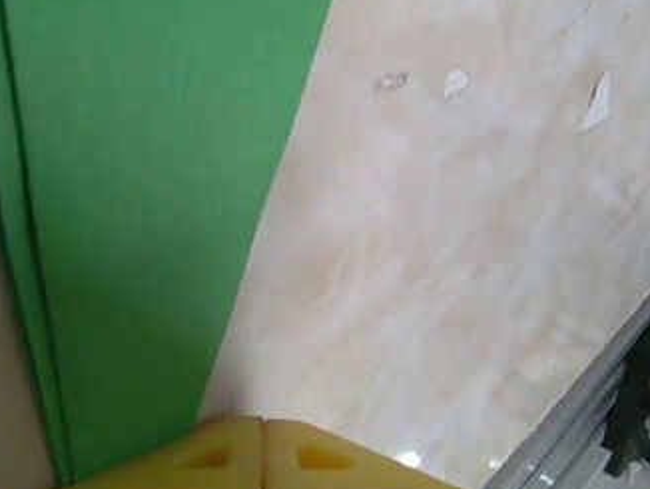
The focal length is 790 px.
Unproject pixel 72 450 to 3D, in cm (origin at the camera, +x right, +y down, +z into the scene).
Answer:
(-2.3, 1.9, 7.2)

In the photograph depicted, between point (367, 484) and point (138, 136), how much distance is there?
40 millimetres

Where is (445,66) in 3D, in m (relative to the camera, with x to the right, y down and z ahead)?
(0.015, -0.023, 0.101)

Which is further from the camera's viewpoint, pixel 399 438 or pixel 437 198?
pixel 399 438

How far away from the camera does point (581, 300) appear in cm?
20.8

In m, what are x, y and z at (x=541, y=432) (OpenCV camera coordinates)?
(0.061, 0.053, 0.234)

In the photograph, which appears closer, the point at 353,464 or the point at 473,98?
the point at 353,464

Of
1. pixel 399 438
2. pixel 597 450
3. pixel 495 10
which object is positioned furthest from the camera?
pixel 597 450

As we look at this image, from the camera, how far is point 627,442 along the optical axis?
32.6cm

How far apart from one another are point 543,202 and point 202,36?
105 mm

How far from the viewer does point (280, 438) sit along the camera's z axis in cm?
8.7

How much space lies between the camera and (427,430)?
6.01 inches

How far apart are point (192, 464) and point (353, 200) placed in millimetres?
36

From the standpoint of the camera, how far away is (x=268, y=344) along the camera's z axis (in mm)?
94

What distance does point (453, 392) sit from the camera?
0.16 meters

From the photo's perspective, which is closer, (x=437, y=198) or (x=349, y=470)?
(x=349, y=470)

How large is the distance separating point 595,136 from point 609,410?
0.18 m

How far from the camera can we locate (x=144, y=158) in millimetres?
64

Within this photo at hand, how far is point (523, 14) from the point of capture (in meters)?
0.11

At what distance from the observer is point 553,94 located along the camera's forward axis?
0.14 metres

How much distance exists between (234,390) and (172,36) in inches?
1.80

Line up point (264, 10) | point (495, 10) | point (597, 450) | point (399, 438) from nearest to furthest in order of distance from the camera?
point (264, 10)
point (495, 10)
point (399, 438)
point (597, 450)

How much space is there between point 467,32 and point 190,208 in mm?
50
